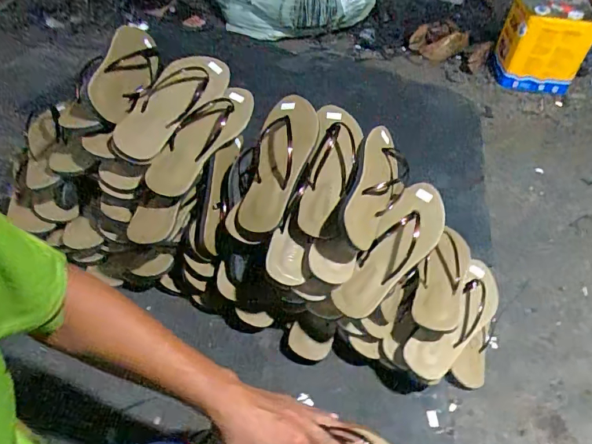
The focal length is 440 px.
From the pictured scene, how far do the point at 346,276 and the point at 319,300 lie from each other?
0.224ft

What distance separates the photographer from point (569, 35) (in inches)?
54.25

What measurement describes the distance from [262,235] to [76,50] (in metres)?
0.444

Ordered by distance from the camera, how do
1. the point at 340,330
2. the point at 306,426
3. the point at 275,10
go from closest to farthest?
the point at 306,426, the point at 340,330, the point at 275,10

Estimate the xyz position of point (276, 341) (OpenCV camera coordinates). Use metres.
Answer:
(-0.033, 0.204, 0.752)

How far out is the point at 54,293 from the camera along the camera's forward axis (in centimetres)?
37.6

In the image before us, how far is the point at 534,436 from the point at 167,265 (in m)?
0.666

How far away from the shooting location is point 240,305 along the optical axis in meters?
0.740

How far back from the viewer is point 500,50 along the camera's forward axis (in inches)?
56.07

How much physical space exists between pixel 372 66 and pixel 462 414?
1.284m

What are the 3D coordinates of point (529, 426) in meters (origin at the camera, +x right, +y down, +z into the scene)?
(0.383, 0.336, 0.720)

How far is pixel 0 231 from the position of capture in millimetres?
331

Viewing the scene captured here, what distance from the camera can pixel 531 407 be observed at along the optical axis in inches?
29.15

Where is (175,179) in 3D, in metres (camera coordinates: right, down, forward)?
(-0.186, -0.065, 0.678)

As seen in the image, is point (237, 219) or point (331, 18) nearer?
point (237, 219)

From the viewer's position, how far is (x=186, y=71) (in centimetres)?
71.1

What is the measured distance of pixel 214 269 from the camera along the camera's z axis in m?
0.734

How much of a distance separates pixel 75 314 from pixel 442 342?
52.8 cm

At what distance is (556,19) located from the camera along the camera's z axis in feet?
4.514

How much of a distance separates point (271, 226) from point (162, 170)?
0.190 metres

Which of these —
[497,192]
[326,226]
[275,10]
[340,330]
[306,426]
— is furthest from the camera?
[275,10]

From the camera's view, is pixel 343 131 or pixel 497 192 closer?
pixel 343 131

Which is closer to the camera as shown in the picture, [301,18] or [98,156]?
[98,156]
